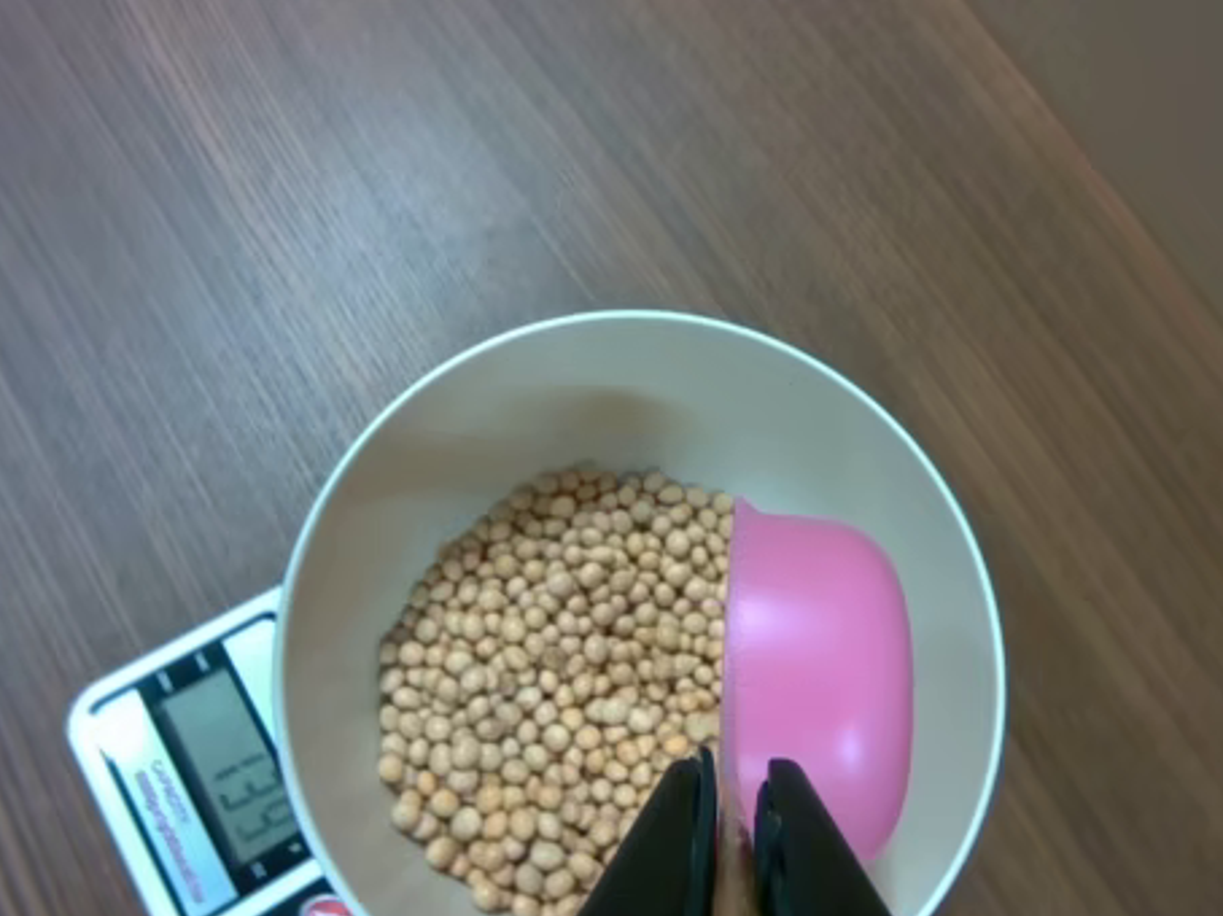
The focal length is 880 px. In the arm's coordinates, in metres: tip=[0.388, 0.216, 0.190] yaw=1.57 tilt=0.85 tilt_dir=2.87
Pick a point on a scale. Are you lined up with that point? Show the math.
Scale: pixel (173, 715)
Going straight down, the gripper lands at: (570, 818)
Error right in the image ≈ -0.107 m
Error up in the image ≈ 0.026 m
Image right, in the arm's axes = (cos(yaw), sin(yaw)) = (cos(1.57), sin(1.57)) = (0.001, 1.000)
Image up, in the arm's axes = (-sin(yaw), cos(yaw)) = (-1.000, 0.001)
Move = error right × image right + error up × image up = -0.107 × (0.001, 1.000) + 0.026 × (-1.000, 0.001) = (-0.026, -0.107) m
Target = tip + move = (0.388, 0.216) + (-0.026, -0.107) = (0.362, 0.109) m
Distance to move = √((-0.026)² + (-0.107)²) = 0.110 m
Lined up (within 0.02 m)? 0.110 ≥ 0.02, so no
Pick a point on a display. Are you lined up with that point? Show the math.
Display: pixel (235, 766)
Going straight down, the gripper lands at: (570, 818)
Error right in the image ≈ -0.089 m
Error up in the image ≈ 0.013 m
Image right, in the arm's axes = (cos(yaw), sin(yaw)) = (cos(1.57), sin(1.57)) = (0.001, 1.000)
Image up, in the arm's axes = (-sin(yaw), cos(yaw)) = (-1.000, 0.001)
Move = error right × image right + error up × image up = -0.089 × (0.001, 1.000) + 0.013 × (-1.000, 0.001) = (-0.013, -0.089) m
Target = tip + move = (0.388, 0.216) + (-0.013, -0.089) = (0.375, 0.127) m
Distance to move = √((-0.013)² + (-0.089)²) = 0.090 m
Lined up (within 0.02 m)? 0.090 ≥ 0.02, so no
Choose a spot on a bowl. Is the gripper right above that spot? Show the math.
Bowl: pixel (634, 389)
Going straight down, the gripper lands at: (570, 818)
Error right in the image ≈ 0.006 m
Error up in the image ≈ 0.113 m
Image right, in the arm's axes = (cos(yaw), sin(yaw)) = (cos(1.57), sin(1.57)) = (0.001, 1.000)
Image up, in the arm's axes = (-sin(yaw), cos(yaw)) = (-1.000, 0.001)
Move = error right × image right + error up × image up = 0.006 × (0.001, 1.000) + 0.113 × (-1.000, 0.001) = (-0.113, 0.006) m
Target = tip + move = (0.388, 0.216) + (-0.113, 0.006) = (0.275, 0.222) m
Distance to move = √((-0.113)² + 0.006²) = 0.113 m
Lined up (within 0.02 m)? 0.113 ≥ 0.02, so no
